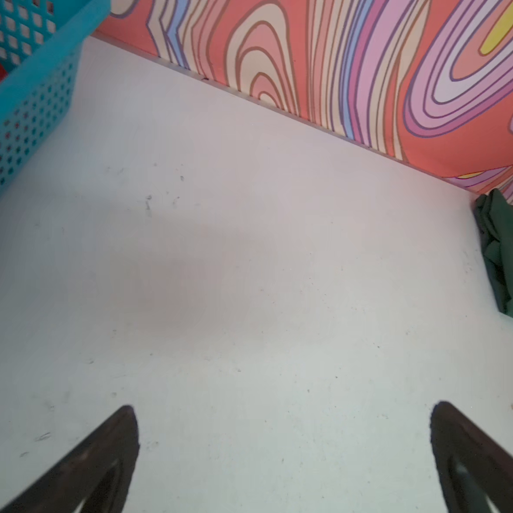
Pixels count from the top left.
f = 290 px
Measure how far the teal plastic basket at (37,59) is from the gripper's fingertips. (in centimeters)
24.1 cm

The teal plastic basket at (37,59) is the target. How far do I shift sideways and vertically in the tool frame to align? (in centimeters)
left by 14.9 cm / up by 10.9 cm

